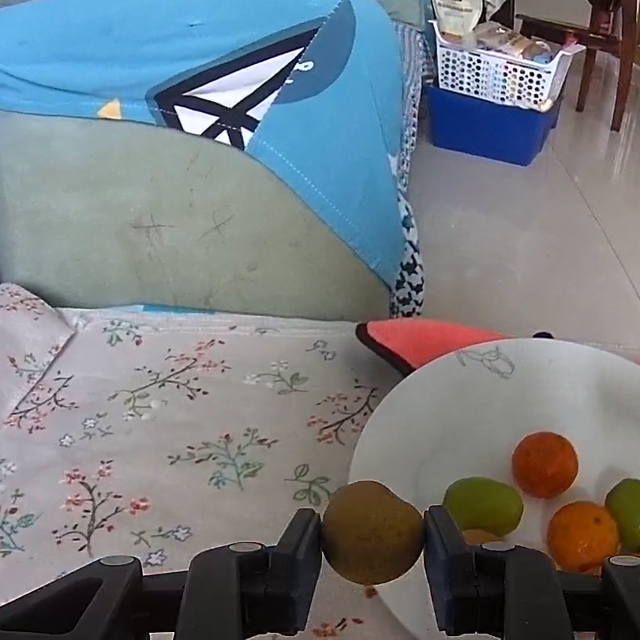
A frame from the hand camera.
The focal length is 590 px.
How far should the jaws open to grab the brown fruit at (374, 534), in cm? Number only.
2.6
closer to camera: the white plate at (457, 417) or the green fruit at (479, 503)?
green fruit
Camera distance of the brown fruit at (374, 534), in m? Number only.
0.140
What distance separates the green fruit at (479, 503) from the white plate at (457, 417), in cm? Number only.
7.0
